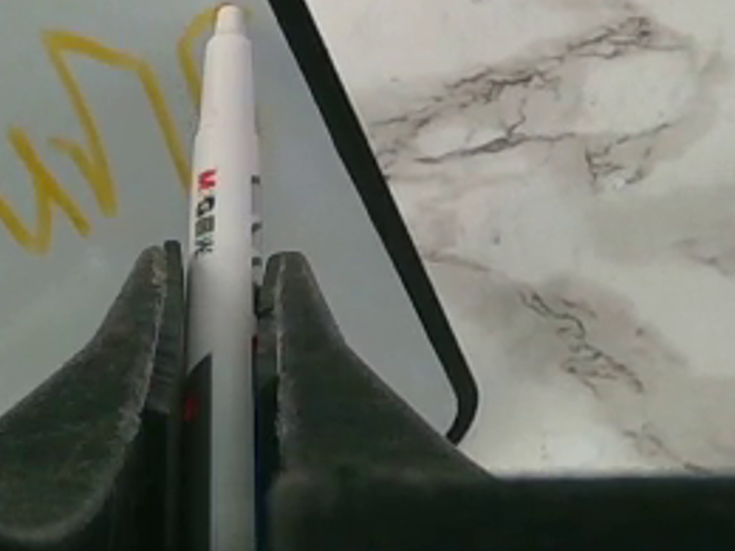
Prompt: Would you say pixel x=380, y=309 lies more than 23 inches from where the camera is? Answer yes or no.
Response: No.

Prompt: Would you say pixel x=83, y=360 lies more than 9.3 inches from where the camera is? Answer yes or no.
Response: No.

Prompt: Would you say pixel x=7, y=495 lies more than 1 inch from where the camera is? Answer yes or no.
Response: Yes.

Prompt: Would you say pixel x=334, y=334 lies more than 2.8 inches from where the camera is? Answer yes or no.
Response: Yes.

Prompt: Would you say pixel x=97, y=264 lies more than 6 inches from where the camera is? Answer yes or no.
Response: Yes.

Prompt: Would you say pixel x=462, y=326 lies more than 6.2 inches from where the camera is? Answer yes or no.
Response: Yes.

